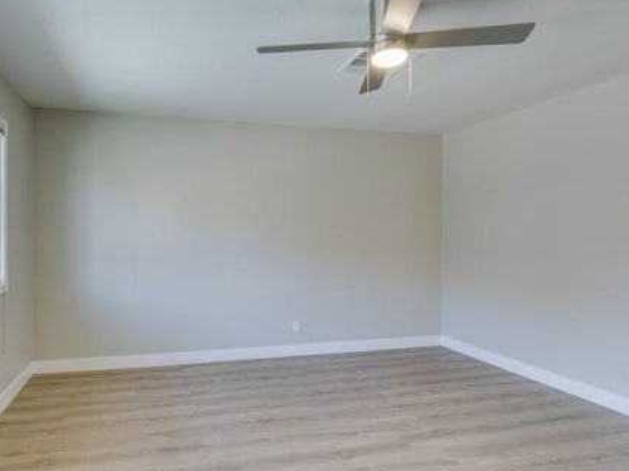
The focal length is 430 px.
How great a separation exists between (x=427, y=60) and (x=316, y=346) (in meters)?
2.90

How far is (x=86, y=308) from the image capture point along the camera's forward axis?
3.64 metres

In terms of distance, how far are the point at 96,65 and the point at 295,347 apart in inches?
123

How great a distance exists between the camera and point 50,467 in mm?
2111

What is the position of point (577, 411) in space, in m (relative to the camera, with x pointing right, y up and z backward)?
(1.82, -1.25, -3.29)

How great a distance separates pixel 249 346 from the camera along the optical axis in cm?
422

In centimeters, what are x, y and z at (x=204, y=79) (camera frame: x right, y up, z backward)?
(-80, 112, -298)

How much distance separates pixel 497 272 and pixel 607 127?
1535 mm

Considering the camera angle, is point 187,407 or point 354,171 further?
point 354,171

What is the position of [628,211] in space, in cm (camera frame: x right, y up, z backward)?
(216, 17, -331)

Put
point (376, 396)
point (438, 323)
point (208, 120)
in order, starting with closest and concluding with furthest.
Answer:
point (376, 396) < point (208, 120) < point (438, 323)

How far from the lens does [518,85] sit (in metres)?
3.41

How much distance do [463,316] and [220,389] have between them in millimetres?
2739

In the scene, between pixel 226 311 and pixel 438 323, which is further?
pixel 438 323

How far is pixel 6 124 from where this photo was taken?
9.13 ft

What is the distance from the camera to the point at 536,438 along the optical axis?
2827 millimetres

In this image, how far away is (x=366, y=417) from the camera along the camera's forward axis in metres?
2.99

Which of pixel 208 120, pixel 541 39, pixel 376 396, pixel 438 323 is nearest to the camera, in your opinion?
pixel 541 39

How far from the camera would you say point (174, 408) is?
9.68 feet

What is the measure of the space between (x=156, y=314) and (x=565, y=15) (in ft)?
12.0

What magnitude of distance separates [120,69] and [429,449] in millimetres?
3072

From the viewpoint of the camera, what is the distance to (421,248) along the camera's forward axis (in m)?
4.97

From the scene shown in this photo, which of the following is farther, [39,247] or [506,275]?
[506,275]
